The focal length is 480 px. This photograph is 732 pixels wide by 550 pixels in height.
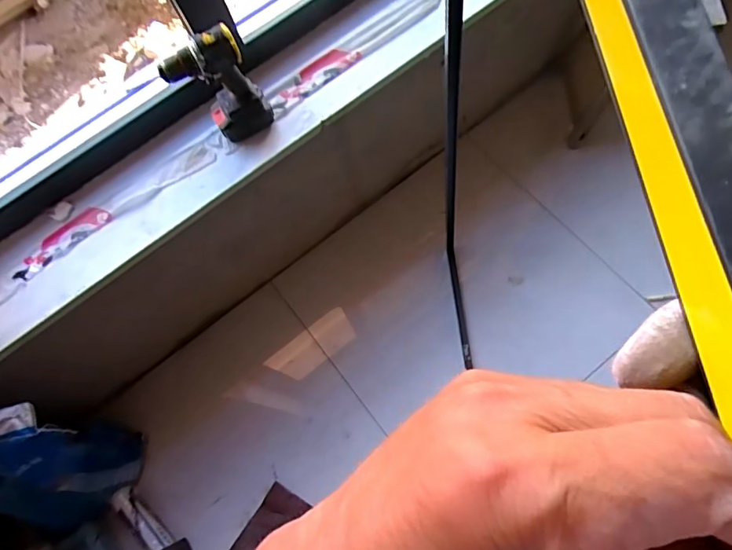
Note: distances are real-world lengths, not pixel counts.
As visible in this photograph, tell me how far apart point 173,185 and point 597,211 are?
1262mm

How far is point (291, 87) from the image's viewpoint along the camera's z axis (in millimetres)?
1030

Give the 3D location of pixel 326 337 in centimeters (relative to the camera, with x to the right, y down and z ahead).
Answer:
(-13.8, 21.8, 166.5)

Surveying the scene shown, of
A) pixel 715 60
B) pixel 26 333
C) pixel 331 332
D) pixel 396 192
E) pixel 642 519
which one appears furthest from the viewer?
pixel 331 332

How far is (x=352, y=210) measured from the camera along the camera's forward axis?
1.43 meters

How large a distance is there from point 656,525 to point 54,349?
4.014 feet

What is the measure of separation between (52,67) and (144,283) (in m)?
1.20

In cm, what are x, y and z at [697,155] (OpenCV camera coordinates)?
(9.8, -3.5, 14.1)

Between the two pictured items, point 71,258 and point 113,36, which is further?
point 113,36

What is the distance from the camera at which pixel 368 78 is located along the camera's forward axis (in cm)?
102.1

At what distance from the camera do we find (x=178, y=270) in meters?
1.18

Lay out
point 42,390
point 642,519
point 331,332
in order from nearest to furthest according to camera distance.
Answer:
point 642,519
point 42,390
point 331,332

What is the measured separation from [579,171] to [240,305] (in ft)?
3.73

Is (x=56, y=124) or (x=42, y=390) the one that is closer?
(x=42, y=390)

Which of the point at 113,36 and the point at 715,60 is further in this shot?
the point at 113,36

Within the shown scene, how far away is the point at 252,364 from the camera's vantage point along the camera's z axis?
5.112 feet

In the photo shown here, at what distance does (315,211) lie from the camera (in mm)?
1332

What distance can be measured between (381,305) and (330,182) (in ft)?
1.99

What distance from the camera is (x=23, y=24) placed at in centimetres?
175.1

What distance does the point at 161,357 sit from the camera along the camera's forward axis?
1349 millimetres

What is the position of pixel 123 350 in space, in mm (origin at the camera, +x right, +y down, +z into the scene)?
(-627, 196, 1234)

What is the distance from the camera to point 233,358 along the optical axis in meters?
1.51

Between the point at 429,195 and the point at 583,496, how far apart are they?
5.025 feet
